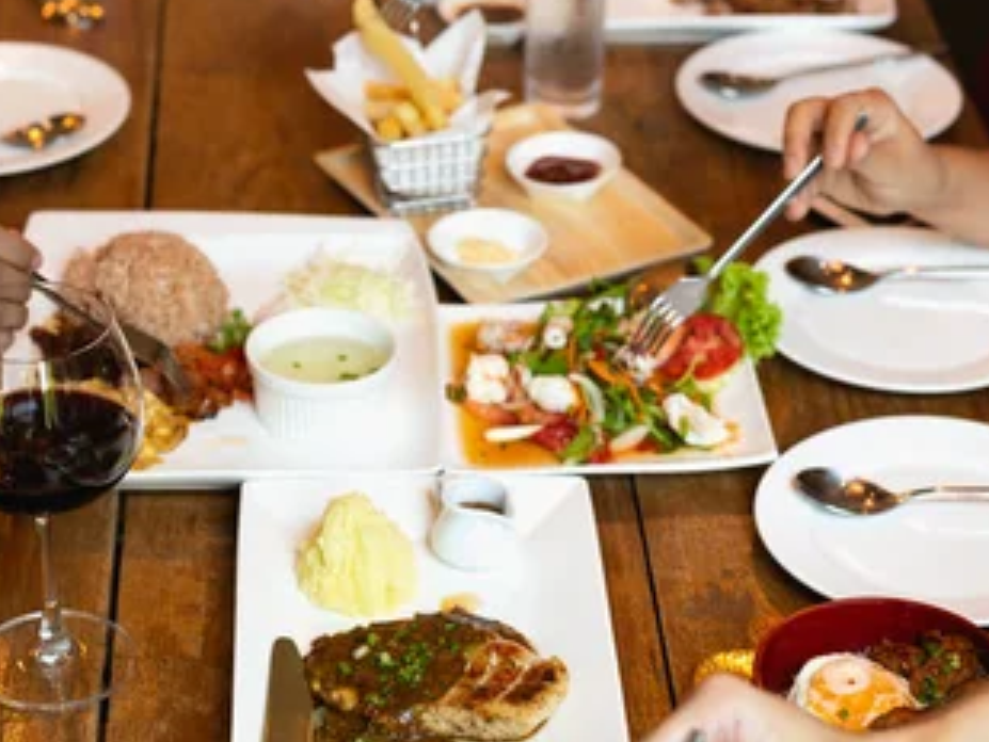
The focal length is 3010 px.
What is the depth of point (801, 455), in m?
1.579
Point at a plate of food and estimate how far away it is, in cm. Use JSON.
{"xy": [430, 686], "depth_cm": 139.1}
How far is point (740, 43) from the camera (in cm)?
201.5
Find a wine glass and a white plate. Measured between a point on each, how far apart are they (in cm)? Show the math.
Wine glass: pixel (40, 465), depth ~ 134.5 cm
White plate: pixel (507, 596), depth ~ 147.4 cm
Difference across the image ~ 21.9 cm
Depth difference = 147.4 - 134.5 = 12.9 cm
Straight-line distance = sqrt(difference across the image**2 + depth difference**2) = sqrt(21.9**2 + 12.9**2) = 25.4 cm
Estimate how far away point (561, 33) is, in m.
1.909
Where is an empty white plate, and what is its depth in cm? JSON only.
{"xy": [942, 532], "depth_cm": 153.7}
